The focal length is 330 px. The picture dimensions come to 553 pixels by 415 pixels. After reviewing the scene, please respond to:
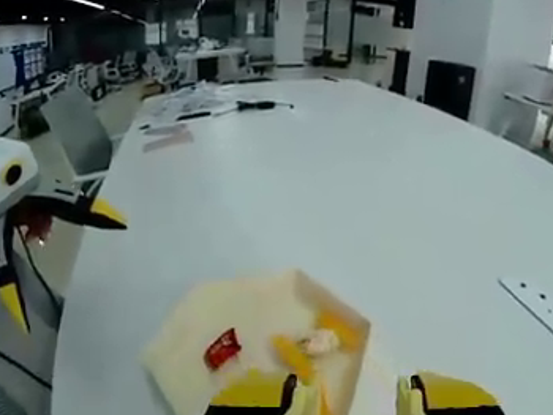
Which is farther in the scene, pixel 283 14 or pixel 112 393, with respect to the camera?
pixel 283 14

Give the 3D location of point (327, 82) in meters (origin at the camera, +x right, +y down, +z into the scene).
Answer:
(0.252, -0.682, 1.718)

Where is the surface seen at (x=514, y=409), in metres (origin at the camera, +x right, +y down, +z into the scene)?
(0.214, 0.194, 0.212)

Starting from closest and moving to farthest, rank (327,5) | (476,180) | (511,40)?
(476,180)
(511,40)
(327,5)

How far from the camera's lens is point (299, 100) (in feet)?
4.307

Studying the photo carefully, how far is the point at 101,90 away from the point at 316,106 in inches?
262.93

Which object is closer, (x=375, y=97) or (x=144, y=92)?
(x=375, y=97)

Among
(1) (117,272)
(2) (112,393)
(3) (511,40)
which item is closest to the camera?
(2) (112,393)

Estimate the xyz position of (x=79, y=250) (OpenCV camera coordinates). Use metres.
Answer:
(-0.340, 0.063, 0.495)

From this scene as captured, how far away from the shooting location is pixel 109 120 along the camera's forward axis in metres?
4.587

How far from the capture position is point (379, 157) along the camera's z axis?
75.6cm

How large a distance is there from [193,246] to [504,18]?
2.977 metres

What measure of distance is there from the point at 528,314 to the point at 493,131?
286.4 cm

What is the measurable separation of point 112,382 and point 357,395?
25.3 centimetres

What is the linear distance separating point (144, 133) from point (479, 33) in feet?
8.697

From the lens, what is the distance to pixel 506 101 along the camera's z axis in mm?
2388

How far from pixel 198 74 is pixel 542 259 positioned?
5.676 metres

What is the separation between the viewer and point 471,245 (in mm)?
443

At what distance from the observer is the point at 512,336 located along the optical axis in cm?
28.8

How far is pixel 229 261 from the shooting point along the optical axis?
0.453 m

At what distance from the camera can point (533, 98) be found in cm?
190.4

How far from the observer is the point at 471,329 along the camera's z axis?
31.1 cm
